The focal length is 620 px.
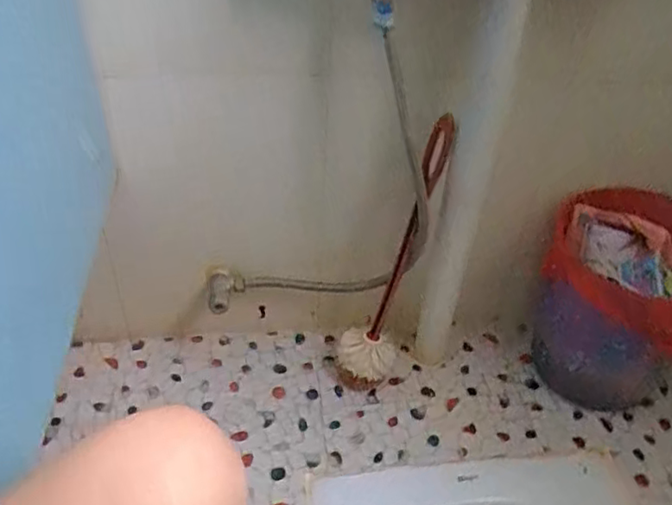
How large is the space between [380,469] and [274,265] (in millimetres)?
412

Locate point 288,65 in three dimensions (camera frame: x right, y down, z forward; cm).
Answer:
(-5.2, -20.4, 67.5)

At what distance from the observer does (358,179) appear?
0.954 m

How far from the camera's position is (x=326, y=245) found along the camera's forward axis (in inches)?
42.06

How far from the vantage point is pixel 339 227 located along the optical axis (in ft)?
3.421

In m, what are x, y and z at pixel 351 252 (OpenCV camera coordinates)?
(0.026, -0.001, 1.084)

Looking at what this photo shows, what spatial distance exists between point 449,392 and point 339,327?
7.62 inches

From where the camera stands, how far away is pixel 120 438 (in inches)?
12.85

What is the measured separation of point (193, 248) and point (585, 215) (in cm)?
62.1

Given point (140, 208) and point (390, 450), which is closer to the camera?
point (390, 450)

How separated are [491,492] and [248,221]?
545 mm

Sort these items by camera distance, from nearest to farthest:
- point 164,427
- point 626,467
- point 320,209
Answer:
point 164,427
point 626,467
point 320,209

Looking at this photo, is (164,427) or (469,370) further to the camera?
(469,370)

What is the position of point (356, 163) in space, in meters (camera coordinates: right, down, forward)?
(0.030, -0.133, 0.921)

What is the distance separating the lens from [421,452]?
0.826 meters

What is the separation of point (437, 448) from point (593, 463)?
20.7cm

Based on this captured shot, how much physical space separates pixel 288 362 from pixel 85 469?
0.624 m

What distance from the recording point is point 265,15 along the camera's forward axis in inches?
20.56

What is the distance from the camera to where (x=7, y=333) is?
0.579 m

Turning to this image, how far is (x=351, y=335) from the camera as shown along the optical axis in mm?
894

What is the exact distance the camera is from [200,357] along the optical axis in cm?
94.3

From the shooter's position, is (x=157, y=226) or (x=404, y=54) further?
(x=157, y=226)

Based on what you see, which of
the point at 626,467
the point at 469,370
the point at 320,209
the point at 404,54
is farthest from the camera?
the point at 320,209
